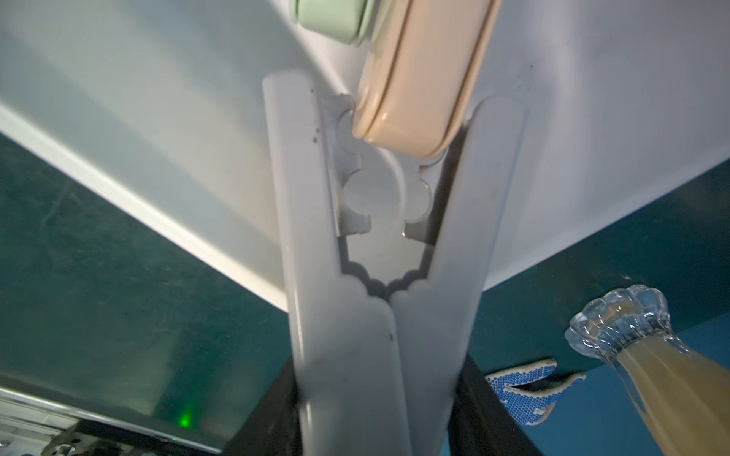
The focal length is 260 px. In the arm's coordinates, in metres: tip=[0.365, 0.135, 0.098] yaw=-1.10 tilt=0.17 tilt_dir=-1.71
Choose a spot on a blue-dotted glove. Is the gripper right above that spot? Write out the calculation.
Blue-dotted glove: pixel (528, 406)
Spot straight below the gripper: (353, 227)
Gap right in the image: about 0.211 m
Gap up in the image: about -0.256 m
Image right, in the arm's axes = (cos(yaw), sin(yaw)) = (cos(-1.10), sin(-1.10)) = (0.454, -0.891)
Image up, in the arm's axes = (-sin(yaw), cos(yaw)) = (0.891, 0.454)
Move = gap right * image right + gap up * image up = 0.211 * (0.454, -0.891) + (-0.256) * (0.891, 0.454) = (-0.132, -0.304) m
Target = tip + move = (0.365, 0.135) + (-0.132, -0.304) = (0.233, -0.169) m
Length of the move = sqrt((-0.132)^2 + (-0.304)^2) = 0.331 m
Lined up (within 0.02 m)? 0.331 >= 0.02, so no
